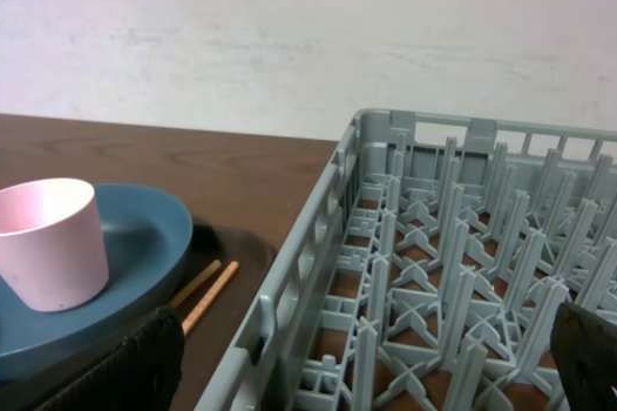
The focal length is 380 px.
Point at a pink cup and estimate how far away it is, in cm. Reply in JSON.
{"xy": [46, 241], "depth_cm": 25.5}
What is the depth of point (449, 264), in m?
0.29
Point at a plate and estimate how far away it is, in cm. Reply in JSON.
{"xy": [147, 240], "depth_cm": 37.0}
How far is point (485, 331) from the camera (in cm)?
28.4
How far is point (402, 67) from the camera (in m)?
0.55
